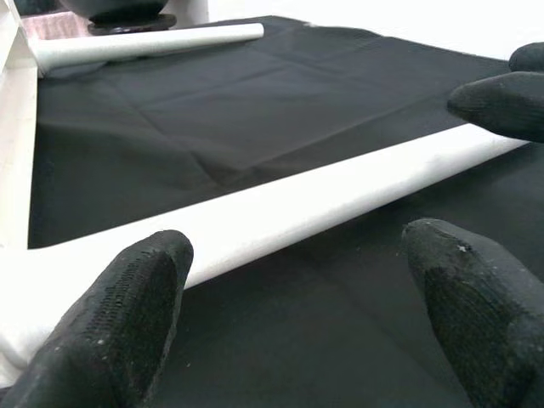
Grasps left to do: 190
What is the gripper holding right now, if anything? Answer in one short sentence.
The gripper doesn't appear to be holding anything.
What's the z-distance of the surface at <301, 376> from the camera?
16.1cm
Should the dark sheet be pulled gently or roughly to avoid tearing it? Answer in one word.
Gently
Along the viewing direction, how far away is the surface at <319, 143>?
34.4cm
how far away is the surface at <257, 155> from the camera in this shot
32.7cm
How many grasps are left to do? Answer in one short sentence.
There are 190 grasps left to do.
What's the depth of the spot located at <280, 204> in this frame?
18.1cm
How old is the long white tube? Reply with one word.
Unknown
